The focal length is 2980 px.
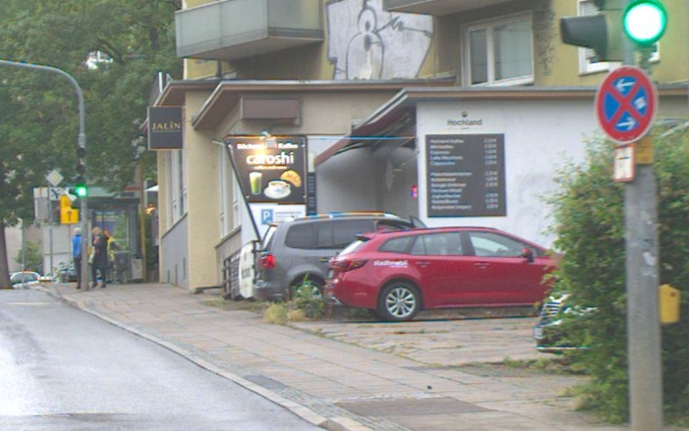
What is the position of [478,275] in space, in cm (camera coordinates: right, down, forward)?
(206, 92, 4587)

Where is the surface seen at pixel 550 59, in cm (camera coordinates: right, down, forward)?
(423, -318, 6143)

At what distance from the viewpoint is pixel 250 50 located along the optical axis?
69307 millimetres

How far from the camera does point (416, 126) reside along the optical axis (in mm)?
60253

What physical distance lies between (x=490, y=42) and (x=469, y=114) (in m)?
6.97

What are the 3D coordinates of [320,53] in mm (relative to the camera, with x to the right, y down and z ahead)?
(-530, -3642, 67628)

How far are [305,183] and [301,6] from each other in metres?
11.9

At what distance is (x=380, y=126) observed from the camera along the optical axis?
5697 cm

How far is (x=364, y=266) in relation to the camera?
4620cm

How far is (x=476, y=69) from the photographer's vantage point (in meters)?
62.8

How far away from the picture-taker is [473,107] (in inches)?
2199

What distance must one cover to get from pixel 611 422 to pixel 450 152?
34.5 m

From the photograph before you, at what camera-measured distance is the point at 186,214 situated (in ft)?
260

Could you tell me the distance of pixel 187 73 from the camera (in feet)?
239

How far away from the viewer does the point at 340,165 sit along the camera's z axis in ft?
205
